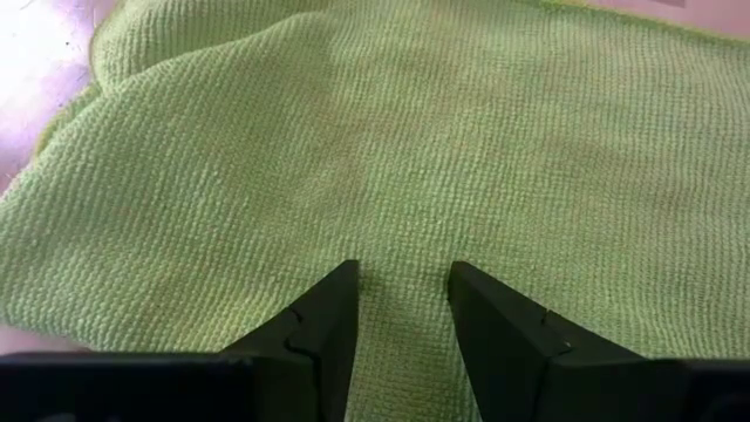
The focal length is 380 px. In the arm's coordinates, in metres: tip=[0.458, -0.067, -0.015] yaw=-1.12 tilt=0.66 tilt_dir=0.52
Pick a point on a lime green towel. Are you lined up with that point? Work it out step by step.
Lime green towel: at (404, 251)
Spot straight below the gripper: (412, 280)
Offset right in the image ≈ -0.003 m
Offset up in the image ≈ 0.008 m
Image right, in the arm's axes = (cos(yaw), sin(yaw)) = (cos(-1.12), sin(-1.12)) = (0.436, -0.900)
Image up, in the arm's axes = (-sin(yaw), cos(yaw)) = (0.900, 0.436)
Move = offset right × image right + offset up × image up = -0.003 × (0.436, -0.900) + 0.008 × (0.900, 0.436) = (0.006, 0.006) m
New position = tip + move = (0.458, -0.067) + (0.006, 0.006) = (0.464, -0.061) m
Distance to move = √(0.006² + 0.006²) = 0.008 m
Lined up (within 0.02 m)? 0.008 < 0.02, so yes
